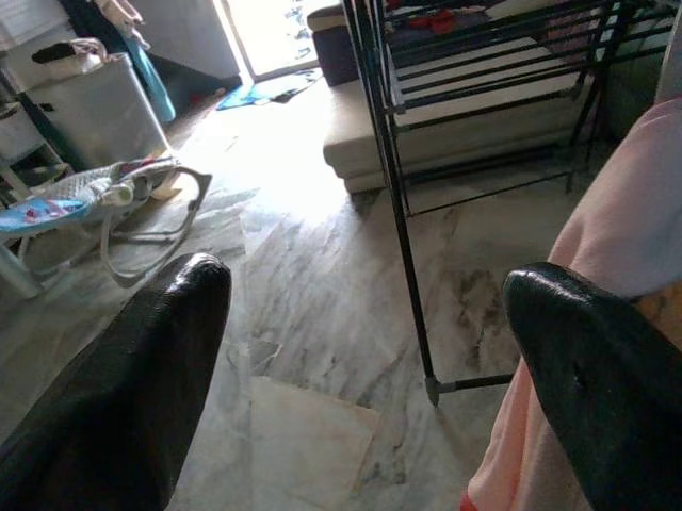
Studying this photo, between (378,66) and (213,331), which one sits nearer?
(213,331)

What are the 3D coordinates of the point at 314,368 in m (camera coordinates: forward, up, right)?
(0.921, -0.236, -0.065)

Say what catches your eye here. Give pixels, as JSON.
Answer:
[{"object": "pink shirt", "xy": [630, 212]}]

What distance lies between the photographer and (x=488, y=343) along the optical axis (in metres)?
0.850

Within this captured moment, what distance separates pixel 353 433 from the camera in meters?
0.797

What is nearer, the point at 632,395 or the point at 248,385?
the point at 632,395

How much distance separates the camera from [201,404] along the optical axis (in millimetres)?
85

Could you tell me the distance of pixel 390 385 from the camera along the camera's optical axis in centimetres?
84.7

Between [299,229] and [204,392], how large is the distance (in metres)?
1.248

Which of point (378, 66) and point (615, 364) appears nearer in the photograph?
point (615, 364)

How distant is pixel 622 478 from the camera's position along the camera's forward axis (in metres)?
0.065

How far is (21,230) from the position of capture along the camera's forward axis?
3.803 feet

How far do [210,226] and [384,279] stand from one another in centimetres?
71.2

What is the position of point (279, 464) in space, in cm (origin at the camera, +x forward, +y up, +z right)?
(79.1, -37.8, -12.0)

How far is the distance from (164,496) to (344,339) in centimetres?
90.1

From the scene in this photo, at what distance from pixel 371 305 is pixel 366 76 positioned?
1.756ft

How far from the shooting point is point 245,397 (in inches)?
36.03

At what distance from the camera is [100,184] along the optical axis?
4.975 ft
